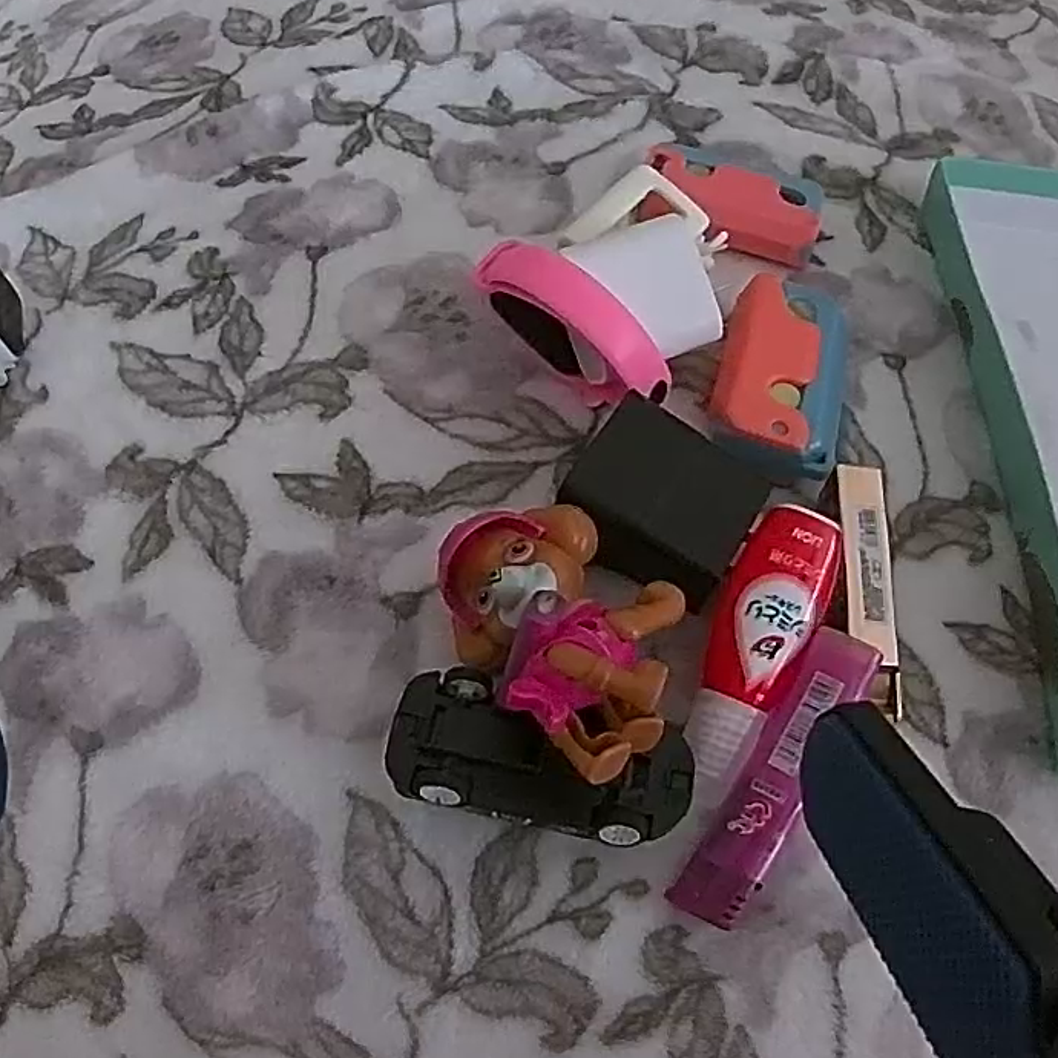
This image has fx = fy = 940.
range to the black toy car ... 21 centimeters
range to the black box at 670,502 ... 25 centimeters
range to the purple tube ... 20 centimeters
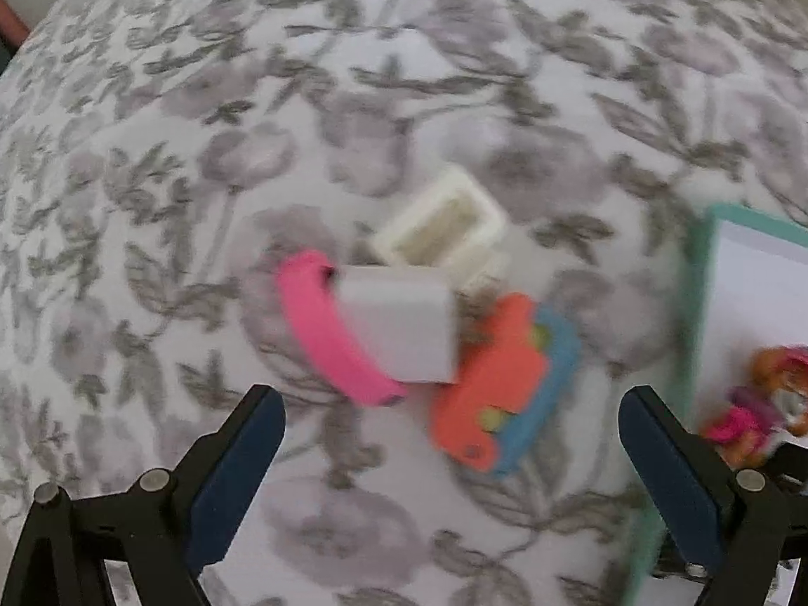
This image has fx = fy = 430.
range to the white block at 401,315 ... 14 centimeters
